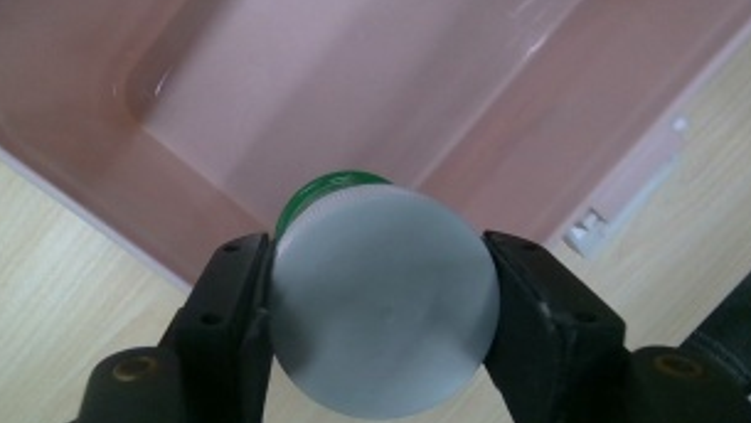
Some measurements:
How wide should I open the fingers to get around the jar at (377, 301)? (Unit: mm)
40 millimeters
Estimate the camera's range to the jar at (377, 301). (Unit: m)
0.091 meters
